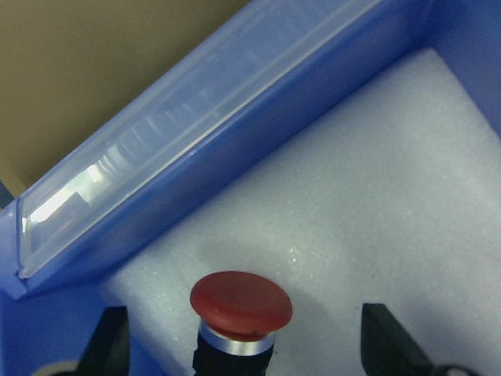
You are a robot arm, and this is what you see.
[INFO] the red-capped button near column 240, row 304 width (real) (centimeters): 4
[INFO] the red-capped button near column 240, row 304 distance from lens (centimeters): 16
